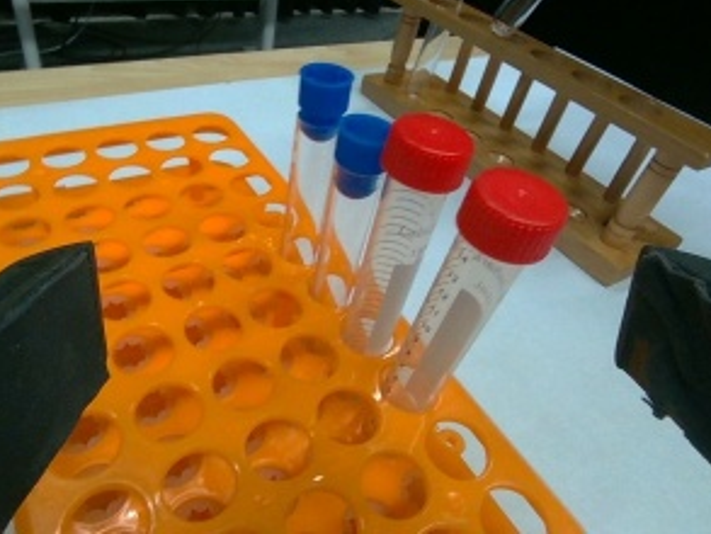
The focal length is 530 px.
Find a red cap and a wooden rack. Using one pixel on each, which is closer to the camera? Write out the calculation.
Red cap: at (513, 214), depth ≈ 10.6 cm
Wooden rack: at (612, 226), depth ≈ 28.9 cm
Comparison: 10.6 < 28.9
Answer: red cap
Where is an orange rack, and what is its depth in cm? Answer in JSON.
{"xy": [236, 438], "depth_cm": 14.2}
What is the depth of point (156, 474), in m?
0.131
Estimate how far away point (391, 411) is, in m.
0.154
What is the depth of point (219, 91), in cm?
39.7
